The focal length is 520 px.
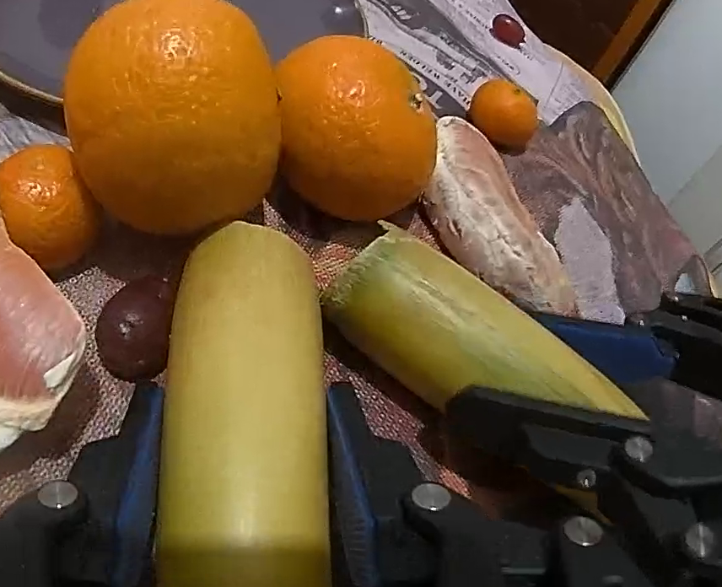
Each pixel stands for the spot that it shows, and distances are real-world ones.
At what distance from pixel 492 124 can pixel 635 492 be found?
0.179 metres

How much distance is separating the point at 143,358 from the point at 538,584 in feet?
0.324

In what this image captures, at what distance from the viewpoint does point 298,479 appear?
0.301 ft

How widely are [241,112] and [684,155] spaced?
1407 millimetres

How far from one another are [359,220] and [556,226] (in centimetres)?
9.8

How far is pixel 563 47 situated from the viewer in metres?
1.934

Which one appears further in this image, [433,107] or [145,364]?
[433,107]

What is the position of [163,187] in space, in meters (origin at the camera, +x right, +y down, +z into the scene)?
(-0.043, -0.024, 0.108)

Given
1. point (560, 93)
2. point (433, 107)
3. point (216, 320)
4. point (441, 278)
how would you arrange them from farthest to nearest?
point (560, 93), point (433, 107), point (441, 278), point (216, 320)

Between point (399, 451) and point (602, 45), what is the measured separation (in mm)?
2209

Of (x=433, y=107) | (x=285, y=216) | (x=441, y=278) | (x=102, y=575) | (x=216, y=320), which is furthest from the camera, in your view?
(x=433, y=107)

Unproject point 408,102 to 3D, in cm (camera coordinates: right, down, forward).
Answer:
(1.6, -5.8, 15.2)

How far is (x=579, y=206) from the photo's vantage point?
23.2cm

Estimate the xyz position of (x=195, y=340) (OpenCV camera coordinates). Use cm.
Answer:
(-3.4, 1.0, 10.4)

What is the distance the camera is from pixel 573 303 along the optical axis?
0.185m

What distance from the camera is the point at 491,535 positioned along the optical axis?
0.073 m

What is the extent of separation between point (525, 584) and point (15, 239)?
13.4 cm

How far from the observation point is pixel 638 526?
0.281ft

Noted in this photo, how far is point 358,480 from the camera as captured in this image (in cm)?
8.7

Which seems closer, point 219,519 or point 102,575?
point 102,575

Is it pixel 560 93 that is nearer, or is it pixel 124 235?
pixel 124 235

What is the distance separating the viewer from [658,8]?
102.8cm

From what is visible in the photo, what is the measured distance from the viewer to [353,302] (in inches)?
5.15
